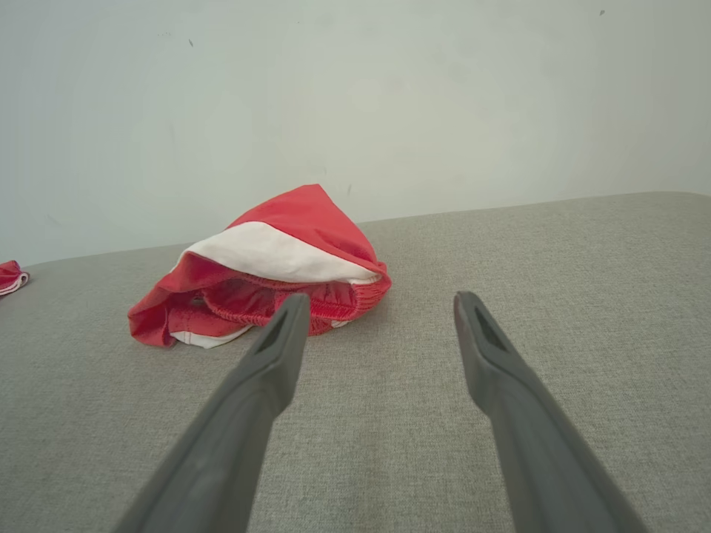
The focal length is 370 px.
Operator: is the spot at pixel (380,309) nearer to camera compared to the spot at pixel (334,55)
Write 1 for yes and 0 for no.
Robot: 1
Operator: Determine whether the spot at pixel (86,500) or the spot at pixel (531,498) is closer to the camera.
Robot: The spot at pixel (531,498) is nearer the lens.
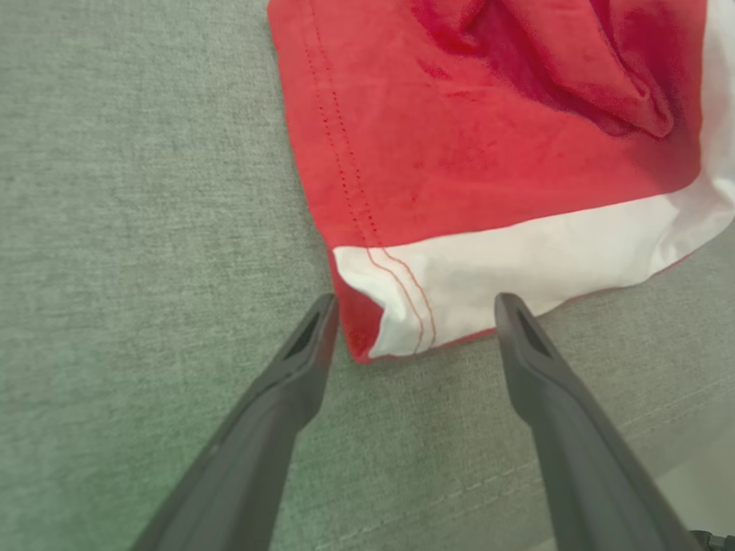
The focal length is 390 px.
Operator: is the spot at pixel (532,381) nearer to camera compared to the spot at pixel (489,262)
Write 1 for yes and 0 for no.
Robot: 1
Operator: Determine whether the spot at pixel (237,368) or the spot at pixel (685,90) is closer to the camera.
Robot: The spot at pixel (237,368) is nearer the lens.
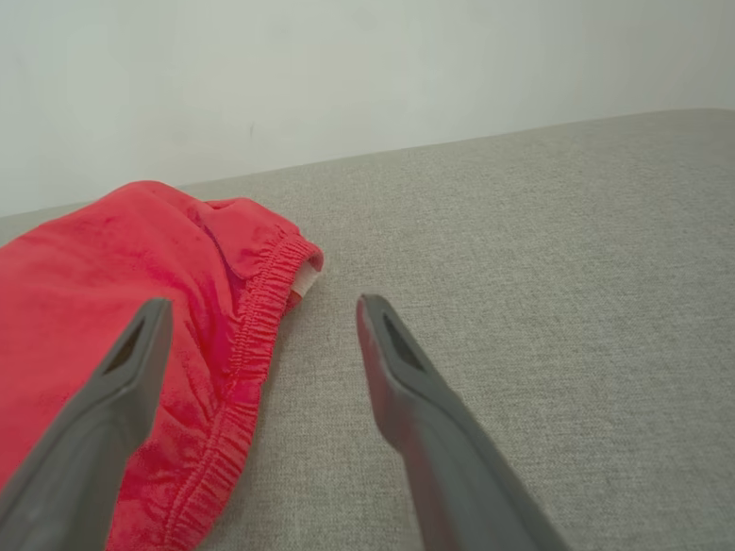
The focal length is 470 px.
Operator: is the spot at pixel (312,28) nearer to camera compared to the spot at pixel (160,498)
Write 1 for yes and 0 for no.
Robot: 0
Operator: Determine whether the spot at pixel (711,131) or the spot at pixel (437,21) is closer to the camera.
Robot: The spot at pixel (711,131) is nearer the lens.
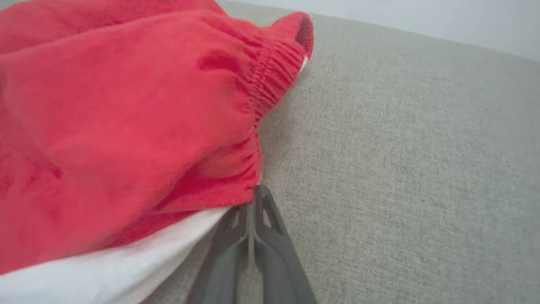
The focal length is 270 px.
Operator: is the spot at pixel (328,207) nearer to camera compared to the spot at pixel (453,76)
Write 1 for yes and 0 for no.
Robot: 1
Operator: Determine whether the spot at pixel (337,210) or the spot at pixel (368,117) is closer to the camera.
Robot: The spot at pixel (337,210) is nearer the lens.
